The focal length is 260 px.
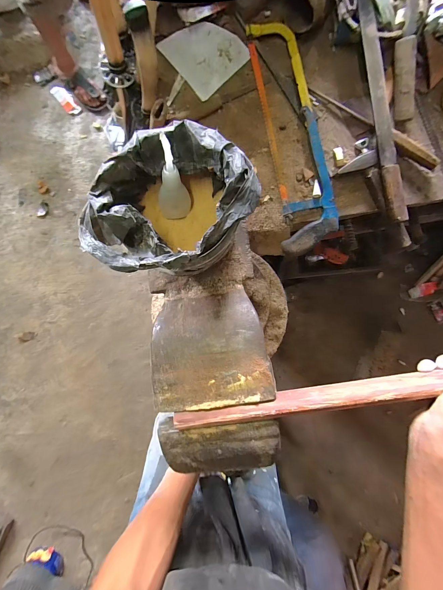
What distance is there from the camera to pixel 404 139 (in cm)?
47.1

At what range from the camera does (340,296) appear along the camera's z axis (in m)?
1.26

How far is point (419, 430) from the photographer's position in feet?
0.96

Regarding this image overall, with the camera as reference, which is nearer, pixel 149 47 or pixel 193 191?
pixel 193 191

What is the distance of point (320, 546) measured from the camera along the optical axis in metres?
0.77

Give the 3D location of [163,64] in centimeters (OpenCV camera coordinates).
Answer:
(-11.5, -46.1, 51.9)

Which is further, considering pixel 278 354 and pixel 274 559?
pixel 278 354

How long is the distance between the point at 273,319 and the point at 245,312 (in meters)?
0.20

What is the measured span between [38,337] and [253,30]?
1.46 metres

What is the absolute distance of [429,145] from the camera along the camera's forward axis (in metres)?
0.49

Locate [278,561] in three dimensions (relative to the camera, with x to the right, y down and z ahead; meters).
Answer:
(0.085, 0.400, 0.399)

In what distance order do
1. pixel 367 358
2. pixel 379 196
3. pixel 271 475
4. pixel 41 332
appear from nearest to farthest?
1. pixel 379 196
2. pixel 271 475
3. pixel 367 358
4. pixel 41 332

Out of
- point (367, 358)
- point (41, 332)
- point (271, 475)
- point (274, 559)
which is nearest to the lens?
point (274, 559)

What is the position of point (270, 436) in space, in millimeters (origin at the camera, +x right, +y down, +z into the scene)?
(57, 163, 306)

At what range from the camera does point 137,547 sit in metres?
0.32

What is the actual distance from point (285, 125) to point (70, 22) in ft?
4.89

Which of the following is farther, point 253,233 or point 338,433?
point 338,433

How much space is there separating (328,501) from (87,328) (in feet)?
4.94

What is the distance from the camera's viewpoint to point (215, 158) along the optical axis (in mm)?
234

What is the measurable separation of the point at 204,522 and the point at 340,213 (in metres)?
0.60

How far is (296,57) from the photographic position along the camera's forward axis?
1.611 feet

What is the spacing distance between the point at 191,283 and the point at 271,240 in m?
0.24

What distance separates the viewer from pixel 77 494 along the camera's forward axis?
1367 millimetres
